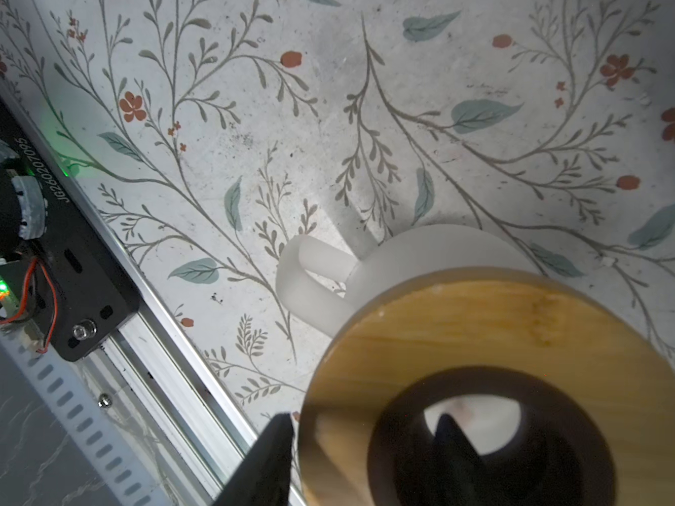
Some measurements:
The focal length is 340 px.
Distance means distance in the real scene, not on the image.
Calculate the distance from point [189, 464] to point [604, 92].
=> ~0.313 metres
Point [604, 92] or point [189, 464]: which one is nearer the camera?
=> point [604, 92]
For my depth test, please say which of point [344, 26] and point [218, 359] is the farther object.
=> point [218, 359]
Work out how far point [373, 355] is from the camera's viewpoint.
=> ~0.083 metres
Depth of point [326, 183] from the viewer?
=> ~0.181 metres
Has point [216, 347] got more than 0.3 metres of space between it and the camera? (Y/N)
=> N
